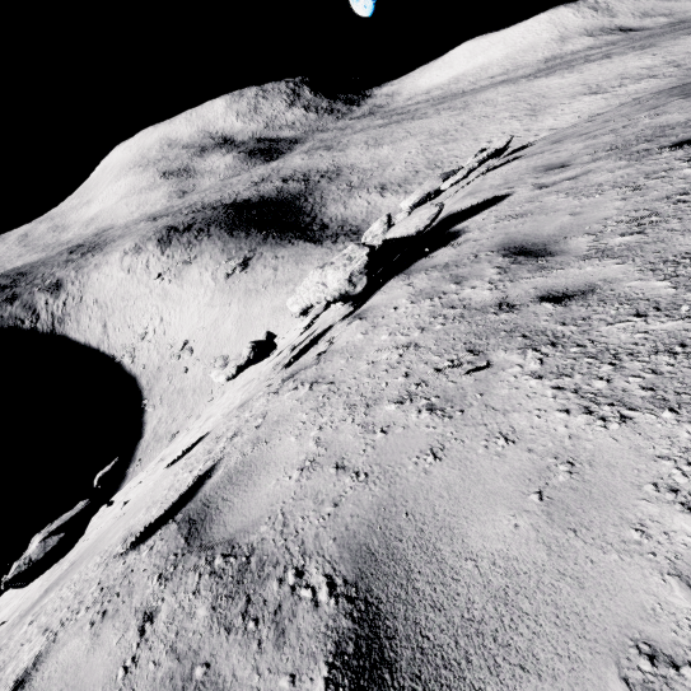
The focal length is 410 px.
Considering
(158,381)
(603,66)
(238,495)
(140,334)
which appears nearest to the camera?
(238,495)

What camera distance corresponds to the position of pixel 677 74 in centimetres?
5657

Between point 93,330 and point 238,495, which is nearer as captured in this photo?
point 238,495

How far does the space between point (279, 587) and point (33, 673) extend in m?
1.40

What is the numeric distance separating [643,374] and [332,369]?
91.7 inches

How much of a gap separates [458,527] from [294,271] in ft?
168

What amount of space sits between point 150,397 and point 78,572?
50361mm

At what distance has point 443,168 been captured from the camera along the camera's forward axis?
226 ft

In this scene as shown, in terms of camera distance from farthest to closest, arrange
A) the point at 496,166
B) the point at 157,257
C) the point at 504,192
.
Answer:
the point at 157,257, the point at 496,166, the point at 504,192

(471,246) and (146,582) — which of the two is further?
(471,246)

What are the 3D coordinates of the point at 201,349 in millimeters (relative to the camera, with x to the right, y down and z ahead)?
(-18185, 470, 50894)

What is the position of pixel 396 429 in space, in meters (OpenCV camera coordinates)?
(0.31, 0.53, 2.55)

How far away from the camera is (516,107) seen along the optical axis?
7761 centimetres

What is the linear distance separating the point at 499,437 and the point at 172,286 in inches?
2561

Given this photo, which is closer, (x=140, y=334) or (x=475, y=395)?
(x=475, y=395)

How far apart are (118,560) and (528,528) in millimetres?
2835

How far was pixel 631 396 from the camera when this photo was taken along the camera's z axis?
2003 millimetres

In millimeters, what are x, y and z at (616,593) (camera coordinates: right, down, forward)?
(861, 790, 1312)

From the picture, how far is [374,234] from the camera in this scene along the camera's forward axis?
10.5 m

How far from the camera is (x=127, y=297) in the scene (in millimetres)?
62063

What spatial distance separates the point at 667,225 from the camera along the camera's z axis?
346 cm

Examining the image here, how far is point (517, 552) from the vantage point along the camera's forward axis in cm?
156

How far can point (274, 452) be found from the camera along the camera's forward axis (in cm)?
292
